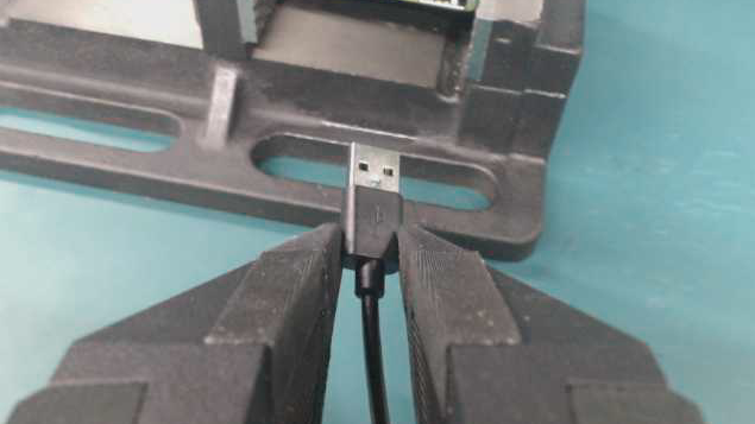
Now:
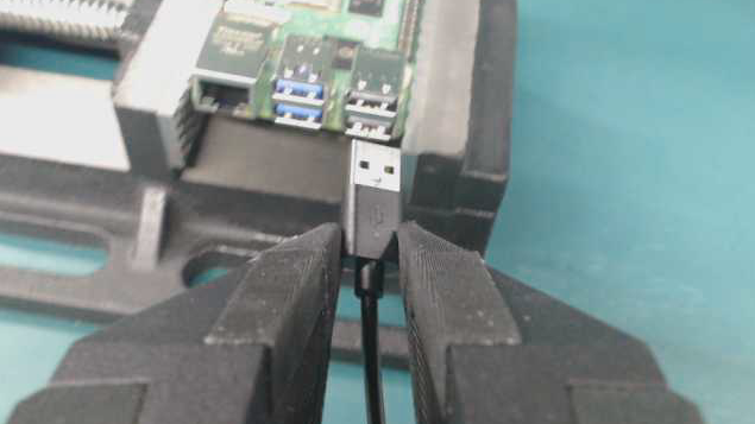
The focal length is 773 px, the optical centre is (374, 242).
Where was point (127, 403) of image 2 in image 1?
on the gripper
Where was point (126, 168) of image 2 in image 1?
[200, 45]
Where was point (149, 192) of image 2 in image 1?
[220, 72]
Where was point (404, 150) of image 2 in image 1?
[479, 21]
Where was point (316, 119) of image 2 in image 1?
out of view
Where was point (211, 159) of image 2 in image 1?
[284, 35]
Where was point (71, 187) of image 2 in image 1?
[145, 68]
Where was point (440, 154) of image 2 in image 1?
[515, 23]
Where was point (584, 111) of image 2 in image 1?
[651, 28]
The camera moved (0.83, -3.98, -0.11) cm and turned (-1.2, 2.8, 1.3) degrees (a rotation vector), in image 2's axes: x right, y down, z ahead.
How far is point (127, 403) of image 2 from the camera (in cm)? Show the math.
Same point in image 1: it moves with the camera, so can't triangulate
Depth by eye ≈ 7.5 cm
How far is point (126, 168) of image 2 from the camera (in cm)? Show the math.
Same point in image 1: (200, 45)
Lens distortion: small
Corrected for the turn = (200, 45) rotated by (1.2, -2.8, -1.3) degrees = (154, 30)
Shift in y = 30 − 168 = -138 px
Pixels from centre = 30 − 242 = -212 px
Depth = (focal length × move down − pixels from centre × move ahead) / shift = (773 × (-3.98) − (-212) × (-0.11)) / (-138) = (-3076.54 − 23.32) / (-138) = -3099.86 / (-138) = 22.5 cm
